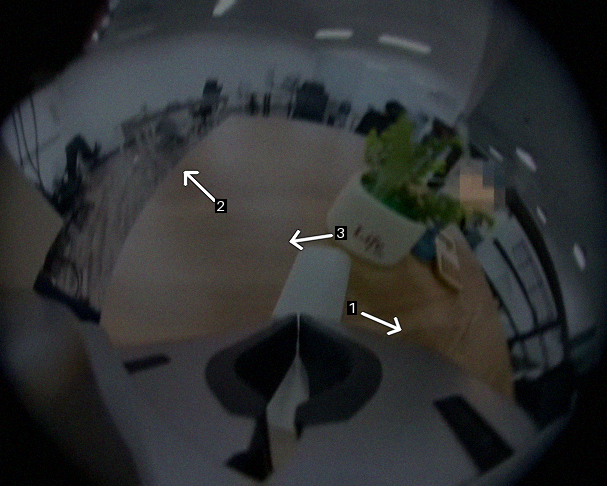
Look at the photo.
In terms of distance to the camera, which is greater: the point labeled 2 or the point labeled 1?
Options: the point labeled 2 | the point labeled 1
the point labeled 2
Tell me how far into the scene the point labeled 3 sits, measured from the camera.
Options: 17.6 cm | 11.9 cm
17.6 cm
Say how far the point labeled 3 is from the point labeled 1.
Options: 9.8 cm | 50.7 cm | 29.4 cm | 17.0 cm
17.0 cm
